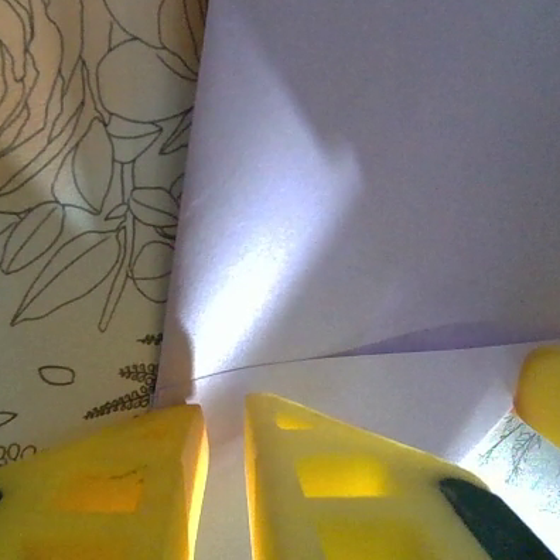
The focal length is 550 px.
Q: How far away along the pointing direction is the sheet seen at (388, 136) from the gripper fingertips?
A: Approx. 0.026 meters
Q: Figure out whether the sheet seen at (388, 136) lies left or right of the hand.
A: Right
